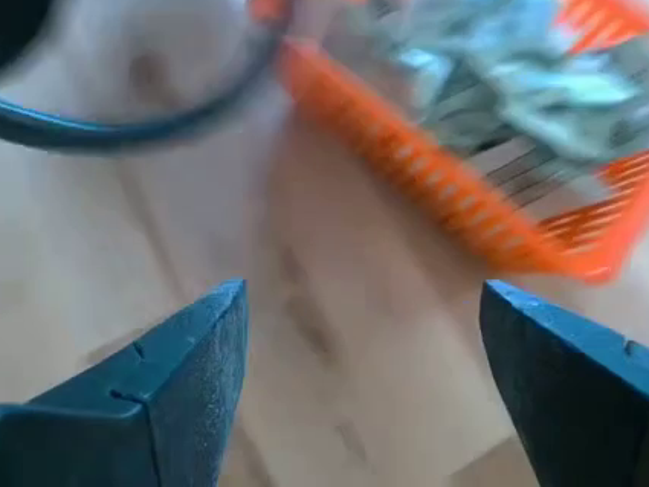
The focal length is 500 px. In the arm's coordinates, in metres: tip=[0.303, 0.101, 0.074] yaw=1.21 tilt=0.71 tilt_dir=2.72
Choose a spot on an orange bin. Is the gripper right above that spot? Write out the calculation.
Orange bin: at (576, 245)
Where the gripper would land: (337, 341)
Offset right in the picture ≈ 0.077 m
Offset up in the picture ≈ 0.028 m
Picture right, in the arm's axes = (cos(yaw), sin(yaw)) = (cos(1.21), sin(1.21)) = (0.353, 0.936)
Picture up, in the arm's axes = (-sin(yaw), cos(yaw)) = (-0.936, 0.353)
Move = offset right × picture right + offset up × picture up = 0.077 × (0.353, 0.936) + 0.028 × (-0.936, 0.353) = (0.001, 0.082) m
Target = tip + move = (0.303, 0.101) + (0.001, 0.082) = (0.304, 0.183) m
Length of the move = √(0.001² + 0.082²) = 0.082 m
Lined up (within 0.02 m)? 0.082 ≥ 0.02, so no
